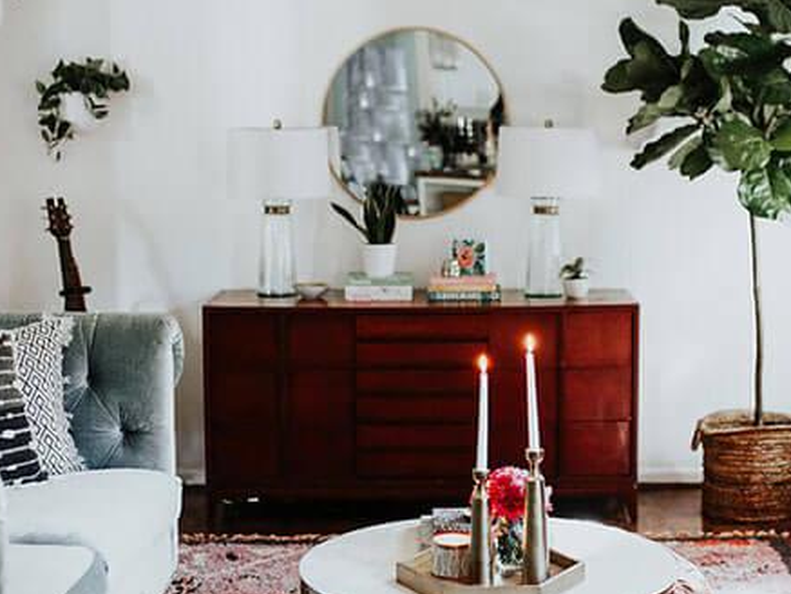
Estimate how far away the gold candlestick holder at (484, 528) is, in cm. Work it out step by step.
Edges: (483, 468), (485, 586)
Real span ≈ 24.0 cm
Apparent span = √((485 − 483)² + (586 − 468)²) = 118 px
Focal length ≈ 1640 px
Depth = focal length × real span / apparent span = 1640 × 24.0 / 118 = 333.6 cm
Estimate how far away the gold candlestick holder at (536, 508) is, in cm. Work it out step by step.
Edges: (537, 448), (536, 585)
Real span ≈ 28.1 cm
Apparent span = √((537 − 536)² + (585 − 448)²) = 137 px
Depth = focal length × real span / apparent span = 1640 × 28.1 / 137 = 336.4 cm
